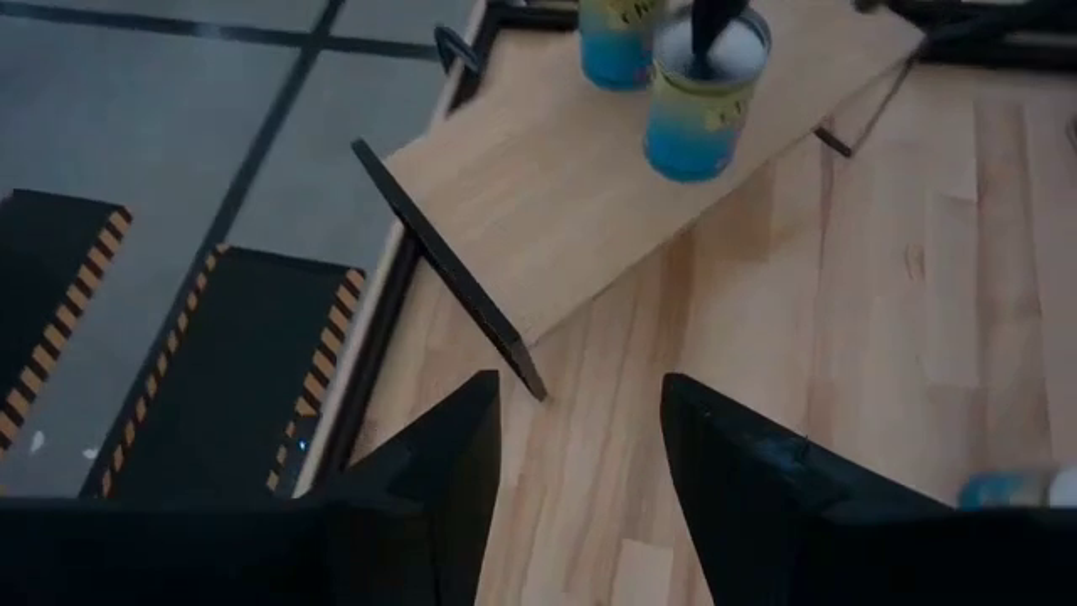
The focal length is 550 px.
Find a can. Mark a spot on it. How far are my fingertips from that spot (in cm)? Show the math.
Where the fingertips would meet: at (592, 404), depth ≈ 11.0 cm
Can: at (697, 115), depth ≈ 32.6 cm
Forward = object depth − fingertip depth = 32.6 − 11.0 = 21.6 cm
Right of the fingertips ≈ 8.3 cm
Down from the fingertips ≈ -13.6 cm
Total distance = √(forward² + right² + down²) = √(21.6² + 8.3² + (-13.6)²) = 26.8 cm
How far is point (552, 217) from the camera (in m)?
0.394
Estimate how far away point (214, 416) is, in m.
1.370
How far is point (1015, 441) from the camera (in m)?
0.439
